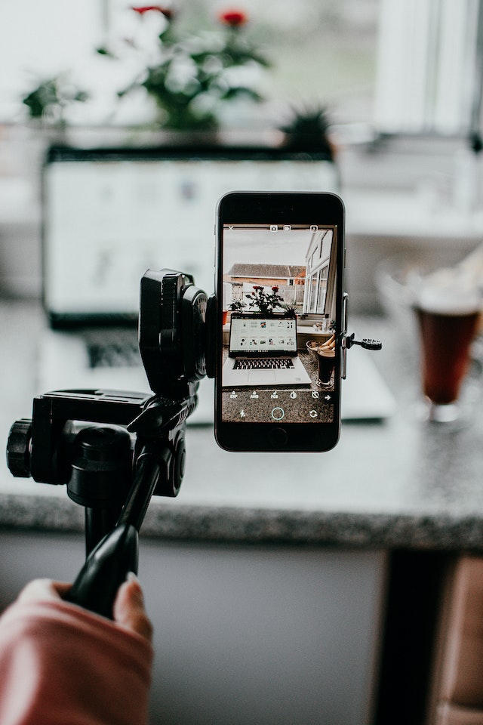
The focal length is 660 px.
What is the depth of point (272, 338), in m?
0.397
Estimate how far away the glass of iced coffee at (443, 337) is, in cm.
79.6
